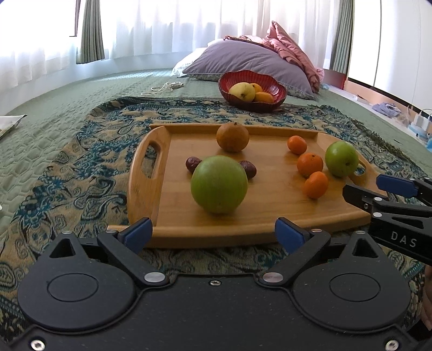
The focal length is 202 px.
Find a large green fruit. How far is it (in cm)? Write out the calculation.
Location: (219, 184)
Opposite edges: (197, 166), (241, 202)
Apparent size = √((241 - 197)² + (202 - 166)²) = 57 px
Actual size ≈ 5.6 cm
Depth = focal length · actual size / apparent size = 202 · 5.6 / 57 = 19.8 cm
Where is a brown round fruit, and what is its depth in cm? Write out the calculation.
Location: (233, 137)
Opposite edges: (216, 137), (249, 137)
Apparent size = 249 - 216 = 33 px
Actual size ≈ 5.3 cm
Depth = focal length · actual size / apparent size = 202 · 5.3 / 33 = 32.4 cm
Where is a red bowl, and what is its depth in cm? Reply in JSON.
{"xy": [245, 106], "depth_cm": 54.4}
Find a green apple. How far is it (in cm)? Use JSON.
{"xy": [341, 158], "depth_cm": 25.8}
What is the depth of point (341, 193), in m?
0.249
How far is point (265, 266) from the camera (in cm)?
16.4
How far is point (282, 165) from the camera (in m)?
0.300
